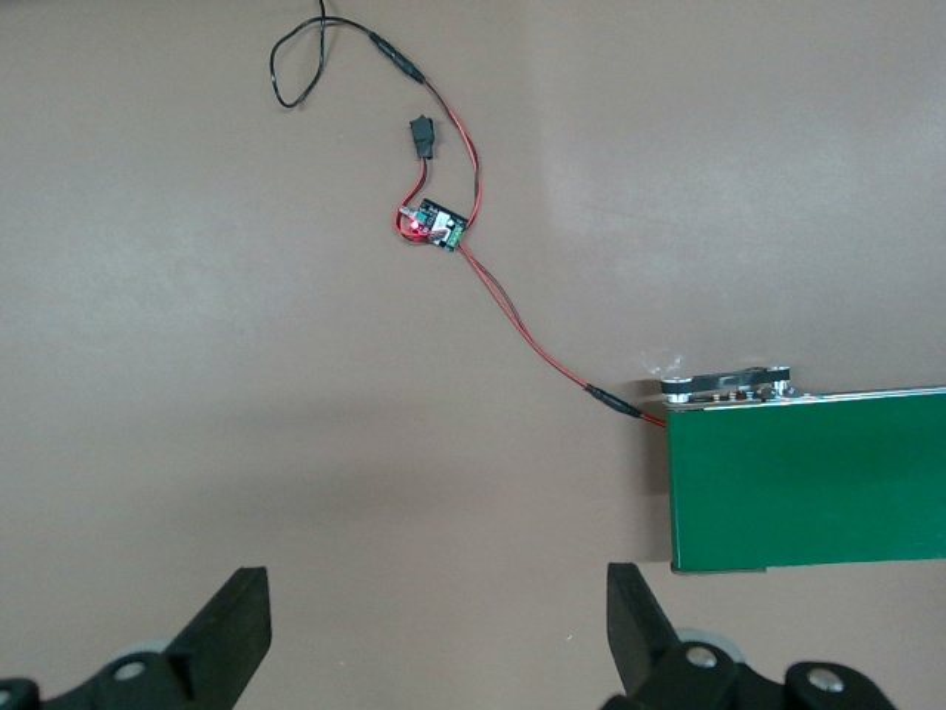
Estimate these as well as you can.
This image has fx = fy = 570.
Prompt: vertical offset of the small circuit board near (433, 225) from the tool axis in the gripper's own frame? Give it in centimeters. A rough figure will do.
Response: 16 up

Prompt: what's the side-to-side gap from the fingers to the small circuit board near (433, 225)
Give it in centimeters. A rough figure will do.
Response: 3 to the left

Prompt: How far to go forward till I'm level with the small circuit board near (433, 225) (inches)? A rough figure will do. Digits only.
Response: 16

